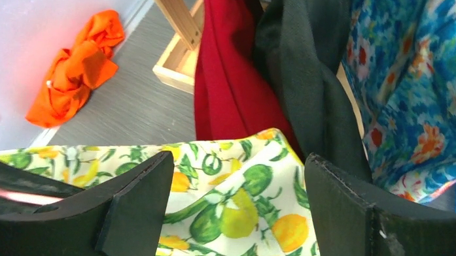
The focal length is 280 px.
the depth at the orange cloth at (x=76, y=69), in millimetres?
Maybe 598 millimetres.
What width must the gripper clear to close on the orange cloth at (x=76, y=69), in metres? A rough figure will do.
Just about 0.12 metres.
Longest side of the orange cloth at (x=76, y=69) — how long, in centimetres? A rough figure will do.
32 centimetres or so.
